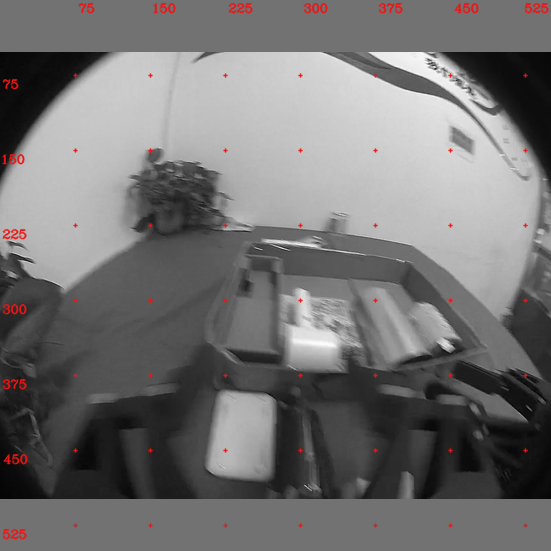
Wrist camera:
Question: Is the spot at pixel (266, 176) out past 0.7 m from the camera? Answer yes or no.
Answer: Yes

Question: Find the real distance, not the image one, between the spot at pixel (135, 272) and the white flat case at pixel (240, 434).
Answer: 0.628 m

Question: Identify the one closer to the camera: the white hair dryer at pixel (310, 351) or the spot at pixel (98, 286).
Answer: The white hair dryer at pixel (310, 351)

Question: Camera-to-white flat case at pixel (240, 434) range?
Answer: 0.194 m

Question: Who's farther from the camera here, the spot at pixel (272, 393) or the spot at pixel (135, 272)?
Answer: The spot at pixel (135, 272)

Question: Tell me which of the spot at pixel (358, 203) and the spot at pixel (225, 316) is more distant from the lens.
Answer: The spot at pixel (358, 203)

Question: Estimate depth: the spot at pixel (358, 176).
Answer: 0.962 m

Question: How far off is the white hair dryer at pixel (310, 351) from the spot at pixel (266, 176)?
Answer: 1.059 m

